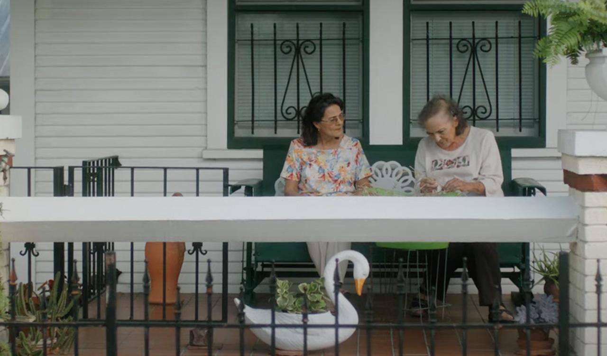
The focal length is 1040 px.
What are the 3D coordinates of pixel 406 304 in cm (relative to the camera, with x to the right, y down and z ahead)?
(65, 80, 655)

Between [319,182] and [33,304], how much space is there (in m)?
1.96

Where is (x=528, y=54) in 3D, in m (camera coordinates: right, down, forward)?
(1.59, -0.87, 7.37)

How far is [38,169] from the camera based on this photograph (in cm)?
748

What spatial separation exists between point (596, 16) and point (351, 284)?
316cm

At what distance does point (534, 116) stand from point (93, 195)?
3.12 m

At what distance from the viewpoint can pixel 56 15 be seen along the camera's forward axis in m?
7.39

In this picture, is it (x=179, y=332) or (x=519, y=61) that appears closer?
(x=179, y=332)

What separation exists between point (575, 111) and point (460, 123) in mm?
1245

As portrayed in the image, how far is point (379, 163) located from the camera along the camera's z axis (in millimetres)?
6914

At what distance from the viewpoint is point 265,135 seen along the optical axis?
7.43 meters

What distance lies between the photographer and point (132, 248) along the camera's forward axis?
636 cm

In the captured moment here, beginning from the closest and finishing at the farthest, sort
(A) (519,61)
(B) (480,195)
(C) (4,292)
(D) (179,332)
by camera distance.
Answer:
(D) (179,332) < (C) (4,292) < (B) (480,195) < (A) (519,61)

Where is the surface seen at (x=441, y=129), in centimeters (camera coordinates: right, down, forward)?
(84, -29, 634)

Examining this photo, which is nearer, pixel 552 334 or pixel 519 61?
pixel 552 334

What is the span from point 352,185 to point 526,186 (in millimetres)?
1096

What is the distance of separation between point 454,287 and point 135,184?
7.77 ft

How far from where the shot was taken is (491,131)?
6859 millimetres

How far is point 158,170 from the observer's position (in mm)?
7410

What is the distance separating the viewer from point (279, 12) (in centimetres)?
736

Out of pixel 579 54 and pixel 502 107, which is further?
pixel 502 107

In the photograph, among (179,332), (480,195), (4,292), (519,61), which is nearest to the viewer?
(179,332)

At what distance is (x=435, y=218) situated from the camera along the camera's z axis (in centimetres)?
499
